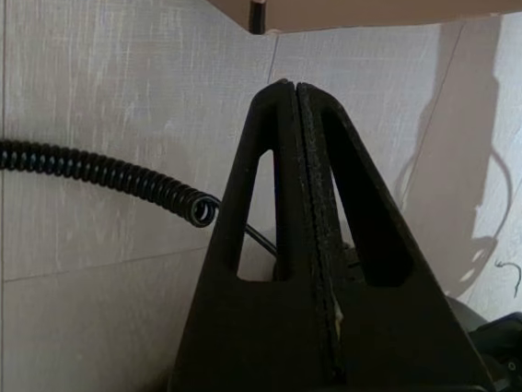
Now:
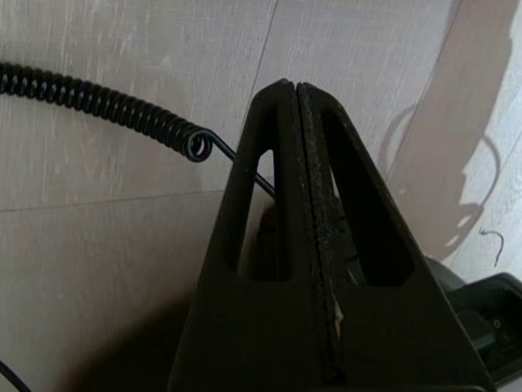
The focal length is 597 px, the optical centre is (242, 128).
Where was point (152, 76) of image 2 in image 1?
[156, 140]
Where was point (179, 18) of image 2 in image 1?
[179, 85]
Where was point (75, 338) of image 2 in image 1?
out of view
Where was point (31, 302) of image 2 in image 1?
[51, 365]
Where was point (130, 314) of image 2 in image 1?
[148, 370]
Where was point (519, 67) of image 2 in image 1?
[520, 102]
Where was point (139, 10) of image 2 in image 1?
[140, 80]
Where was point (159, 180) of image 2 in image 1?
[169, 238]
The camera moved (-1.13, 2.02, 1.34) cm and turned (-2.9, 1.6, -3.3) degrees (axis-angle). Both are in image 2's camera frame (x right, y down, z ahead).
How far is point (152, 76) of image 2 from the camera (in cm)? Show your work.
Match in image 1: (156, 140)
Lens distortion: small
With the camera's turn undone = (156, 140) rotated by (2.9, -1.6, 3.3) degrees = (139, 104)
Parallax in y = 104 - 76 = 28 px
Pixels from centre = 104 - 128 = -24 px
Depth = (focal length · move down - pixels from centre · move ahead) / parallax = (597 · 2.02 - (-24) · 1.34) / 28 = (1205.94 - (-32.16)) / 28 = 1238.1 / 28 = 44.2 cm
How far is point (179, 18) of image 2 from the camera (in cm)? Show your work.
Match in image 1: (179, 85)
Lens distortion: small
With the camera's turn undone = (179, 85) rotated by (2.9, -1.6, 3.3) degrees = (165, 50)
Parallax in y = 50 - 18 = 32 px
Pixels from centre = 50 - 128 = -78 px
Depth = (focal length · move down - pixels from centre · move ahead) / parallax = (597 · 2.02 - (-78) · 1.34) / 32 = (1205.94 - (-104.52)) / 32 = 1310.46 / 32 = 41.0 cm
